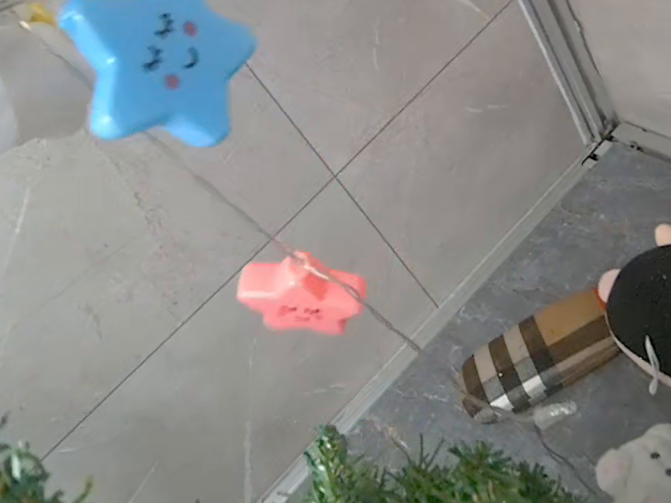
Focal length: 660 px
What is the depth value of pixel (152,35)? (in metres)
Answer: 0.210 m
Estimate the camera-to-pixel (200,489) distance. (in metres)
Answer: 0.748 m
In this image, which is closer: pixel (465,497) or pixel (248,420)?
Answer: Pixel (465,497)
